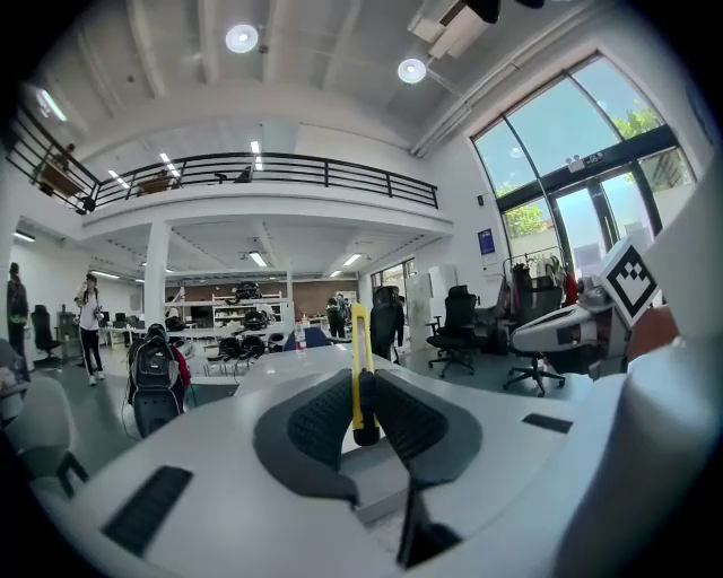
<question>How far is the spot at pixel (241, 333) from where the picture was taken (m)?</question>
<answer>~1.91 m</answer>
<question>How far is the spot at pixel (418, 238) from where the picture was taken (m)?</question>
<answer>~4.30 m</answer>
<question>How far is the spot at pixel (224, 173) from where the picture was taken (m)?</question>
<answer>~2.11 m</answer>
